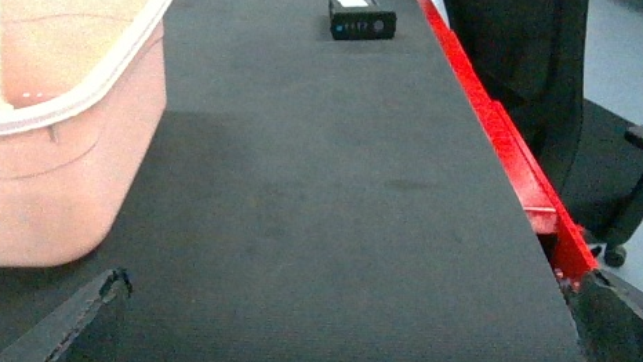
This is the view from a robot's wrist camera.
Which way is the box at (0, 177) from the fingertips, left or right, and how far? Left by 7.8 in
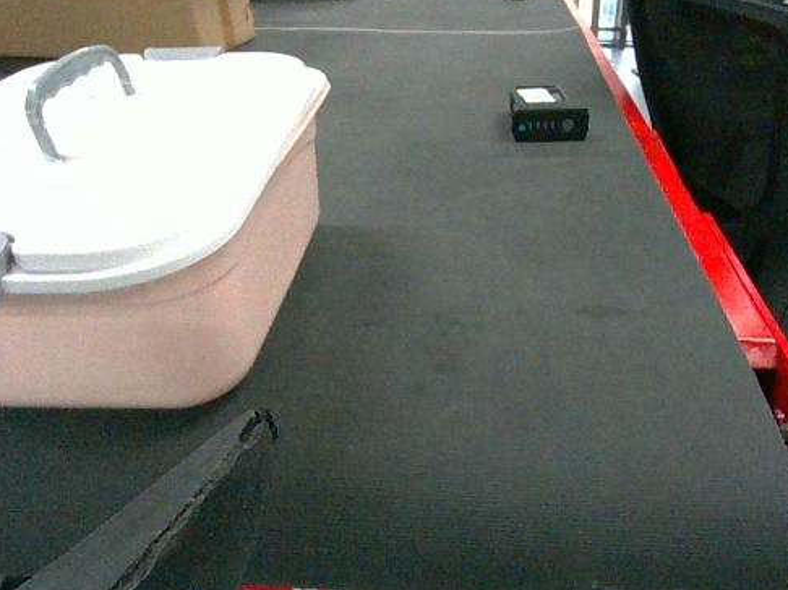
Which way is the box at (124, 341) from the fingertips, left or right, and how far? Left by 8.1 in
